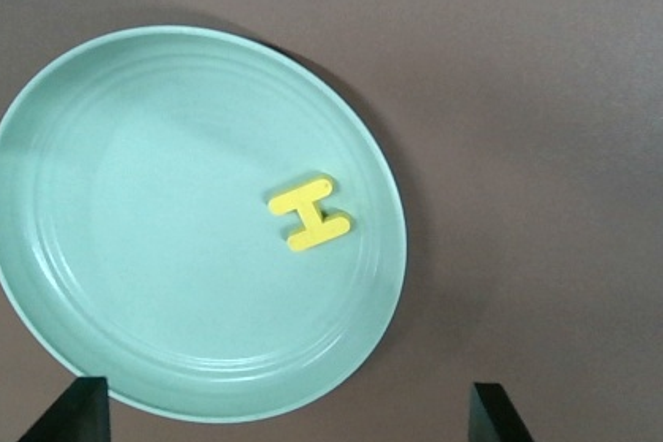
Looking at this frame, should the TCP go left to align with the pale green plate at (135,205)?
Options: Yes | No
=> Yes
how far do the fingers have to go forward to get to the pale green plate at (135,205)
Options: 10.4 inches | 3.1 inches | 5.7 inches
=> 5.7 inches
